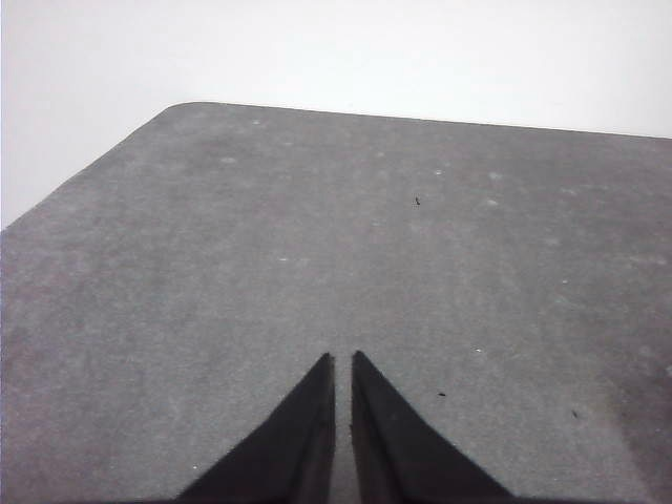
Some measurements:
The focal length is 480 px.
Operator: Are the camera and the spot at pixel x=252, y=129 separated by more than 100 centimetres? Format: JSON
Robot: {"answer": false}
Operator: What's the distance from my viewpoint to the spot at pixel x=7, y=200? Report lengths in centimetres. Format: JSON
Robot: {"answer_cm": 80.0}
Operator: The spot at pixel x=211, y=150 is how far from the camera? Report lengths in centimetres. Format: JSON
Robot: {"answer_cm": 55.3}
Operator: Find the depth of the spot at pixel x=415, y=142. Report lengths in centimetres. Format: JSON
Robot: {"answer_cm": 62.1}
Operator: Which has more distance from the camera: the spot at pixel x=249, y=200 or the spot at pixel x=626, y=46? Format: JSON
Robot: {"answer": "spot at pixel x=626, y=46"}
